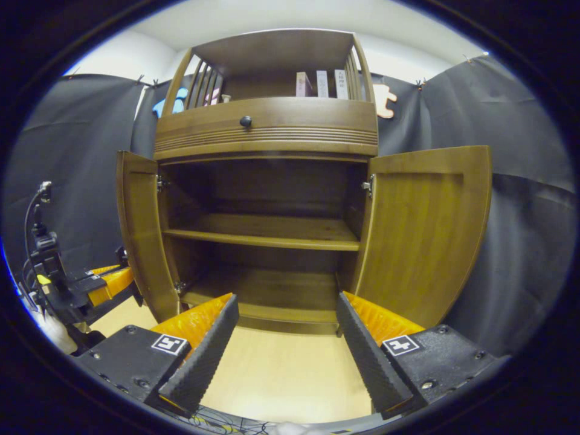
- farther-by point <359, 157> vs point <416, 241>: 15 cm.
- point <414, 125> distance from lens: 83 cm.
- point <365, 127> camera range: 35 cm.
